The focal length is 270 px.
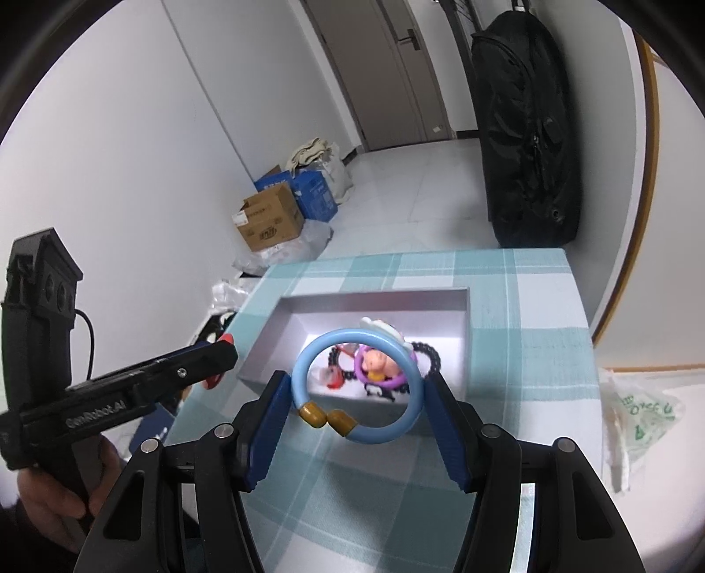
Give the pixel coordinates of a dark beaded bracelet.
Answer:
[434,352]

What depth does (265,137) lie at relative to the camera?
4.268 feet

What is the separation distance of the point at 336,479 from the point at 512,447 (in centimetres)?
16.5

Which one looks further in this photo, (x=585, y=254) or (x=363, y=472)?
(x=585, y=254)

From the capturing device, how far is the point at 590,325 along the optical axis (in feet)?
1.03

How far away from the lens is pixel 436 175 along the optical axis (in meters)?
1.49

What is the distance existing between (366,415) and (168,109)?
4.466 feet

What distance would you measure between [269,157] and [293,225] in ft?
2.00

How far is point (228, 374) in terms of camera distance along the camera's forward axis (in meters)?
0.30

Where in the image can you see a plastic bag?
[638, 418]

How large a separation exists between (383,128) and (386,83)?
45.5 centimetres

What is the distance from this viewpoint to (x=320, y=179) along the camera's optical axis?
1.34m

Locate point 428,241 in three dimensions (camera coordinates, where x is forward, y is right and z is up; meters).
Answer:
(1.064, 0.287, 0.265)

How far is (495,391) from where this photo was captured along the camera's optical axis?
0.622ft

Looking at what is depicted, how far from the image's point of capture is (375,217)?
133.4 centimetres

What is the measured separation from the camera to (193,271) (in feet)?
3.31

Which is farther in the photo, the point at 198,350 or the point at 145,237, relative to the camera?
the point at 145,237

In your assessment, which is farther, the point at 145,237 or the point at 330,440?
the point at 145,237

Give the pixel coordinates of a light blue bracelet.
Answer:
(409, 410)

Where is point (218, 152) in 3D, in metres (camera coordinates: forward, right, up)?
(1.034, -0.679, 0.743)
